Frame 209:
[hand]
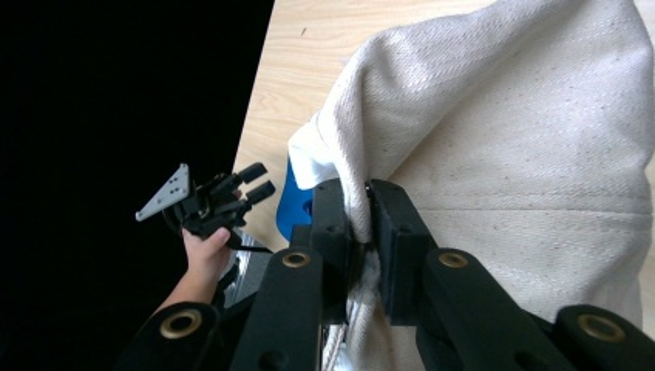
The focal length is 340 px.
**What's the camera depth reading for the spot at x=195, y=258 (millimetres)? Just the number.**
492

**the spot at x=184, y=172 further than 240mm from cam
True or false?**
true

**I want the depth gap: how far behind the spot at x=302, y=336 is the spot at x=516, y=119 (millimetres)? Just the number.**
101

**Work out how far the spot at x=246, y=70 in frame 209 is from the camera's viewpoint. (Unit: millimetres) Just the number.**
1345

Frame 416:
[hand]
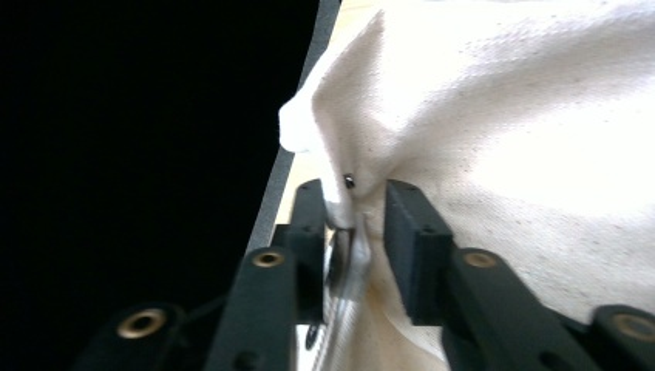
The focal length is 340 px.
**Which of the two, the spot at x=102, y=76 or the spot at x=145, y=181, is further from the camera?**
spot at x=145, y=181

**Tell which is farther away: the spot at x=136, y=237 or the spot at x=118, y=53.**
spot at x=136, y=237

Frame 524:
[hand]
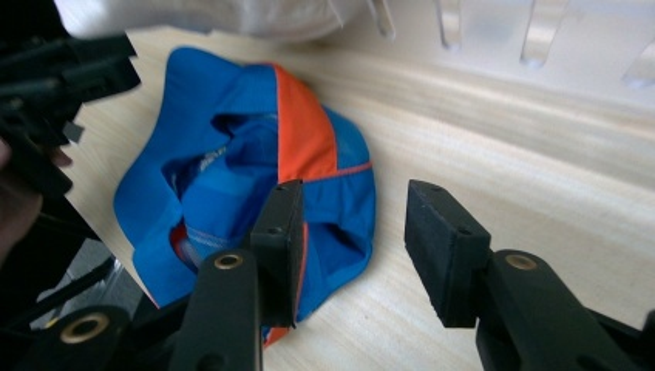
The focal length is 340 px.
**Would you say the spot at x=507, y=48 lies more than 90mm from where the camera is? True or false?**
true

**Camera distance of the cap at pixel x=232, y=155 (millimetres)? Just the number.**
210

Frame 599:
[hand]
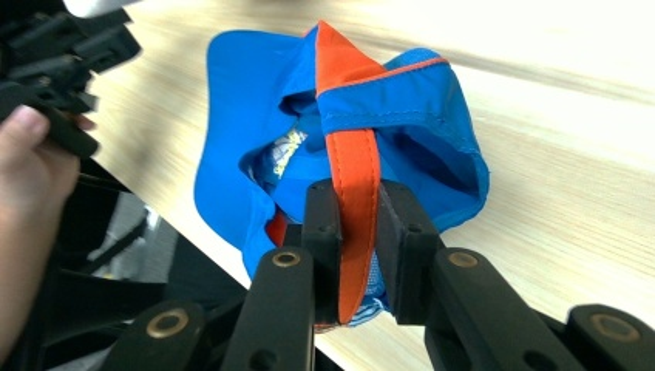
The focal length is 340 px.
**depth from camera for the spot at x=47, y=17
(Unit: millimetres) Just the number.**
278

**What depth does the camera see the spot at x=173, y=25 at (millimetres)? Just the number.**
354

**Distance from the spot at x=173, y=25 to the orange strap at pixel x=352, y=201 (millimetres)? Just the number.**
350

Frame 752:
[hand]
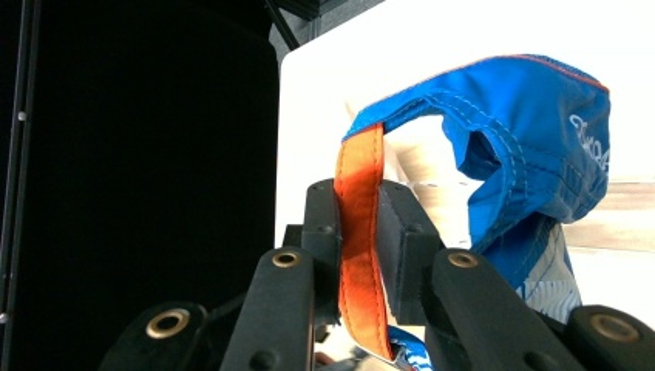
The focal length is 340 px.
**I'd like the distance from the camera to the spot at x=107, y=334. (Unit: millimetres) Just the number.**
1001

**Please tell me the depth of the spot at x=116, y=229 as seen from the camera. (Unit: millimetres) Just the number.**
1026

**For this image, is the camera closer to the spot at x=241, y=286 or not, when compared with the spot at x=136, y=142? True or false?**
false

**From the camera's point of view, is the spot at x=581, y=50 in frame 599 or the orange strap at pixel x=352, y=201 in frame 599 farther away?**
spot at x=581, y=50 in frame 599

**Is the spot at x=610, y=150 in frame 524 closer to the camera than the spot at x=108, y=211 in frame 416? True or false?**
true

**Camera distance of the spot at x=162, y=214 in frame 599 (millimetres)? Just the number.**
354

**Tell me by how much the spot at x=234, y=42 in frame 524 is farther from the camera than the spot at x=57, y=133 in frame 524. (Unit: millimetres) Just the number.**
75

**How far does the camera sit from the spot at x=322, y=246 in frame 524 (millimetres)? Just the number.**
193

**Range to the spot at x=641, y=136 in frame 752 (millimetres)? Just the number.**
288

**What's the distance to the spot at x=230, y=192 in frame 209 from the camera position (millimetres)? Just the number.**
506

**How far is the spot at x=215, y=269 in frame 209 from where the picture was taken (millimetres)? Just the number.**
517

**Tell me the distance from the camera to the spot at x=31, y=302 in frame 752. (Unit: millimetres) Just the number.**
888

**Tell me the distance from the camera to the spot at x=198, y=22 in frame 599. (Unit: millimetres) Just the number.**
332

